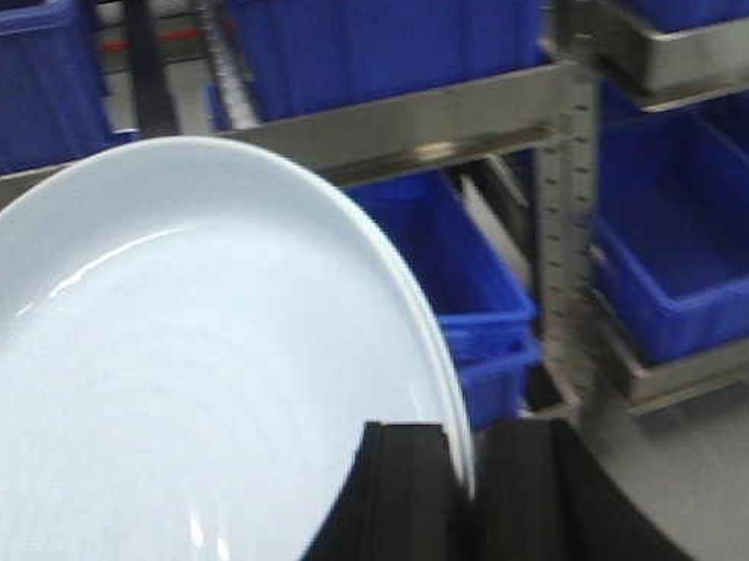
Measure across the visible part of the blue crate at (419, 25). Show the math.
Actual size ~ 31.0 cm
Edge pixels: (237, 25), (539, 25)
Apparent size = 539 - 237 = 302 px
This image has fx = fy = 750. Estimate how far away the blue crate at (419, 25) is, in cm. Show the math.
Depth = focal length * actual size / apparent size = 750 * 31.0 / 302 = 77.0 cm
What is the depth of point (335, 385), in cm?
17.5
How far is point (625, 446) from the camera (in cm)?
144.1
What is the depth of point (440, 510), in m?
0.10
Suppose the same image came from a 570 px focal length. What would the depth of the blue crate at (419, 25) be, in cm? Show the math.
Depth = focal length * actual size / apparent size = 570 * 31.0 / 302 = 58.5 cm
